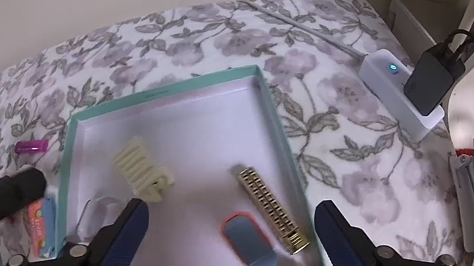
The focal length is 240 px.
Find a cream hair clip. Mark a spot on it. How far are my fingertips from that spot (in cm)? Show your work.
Where the fingertips would meet: at (231, 201), depth ≈ 12.9 cm
Cream hair clip: at (142, 174), depth ≈ 17.9 cm
Forward = object depth − fingertip depth = 17.9 − 12.9 = 5.0 cm
Right of the fingertips ≈ -6.9 cm
Down from the fingertips ≈ -0.5 cm
Distance = √(forward² + right² + down²) = √(5.0² + (-6.9)² + (-0.5)²) = 8.5 cm
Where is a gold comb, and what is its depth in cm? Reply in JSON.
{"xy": [270, 210], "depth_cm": 17.9}
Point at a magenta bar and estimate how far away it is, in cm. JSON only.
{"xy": [31, 147], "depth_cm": 26.6}
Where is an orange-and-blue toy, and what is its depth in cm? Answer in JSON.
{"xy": [41, 225], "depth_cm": 19.3}
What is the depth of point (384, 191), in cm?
19.2
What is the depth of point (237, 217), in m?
0.13
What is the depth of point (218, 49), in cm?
31.3
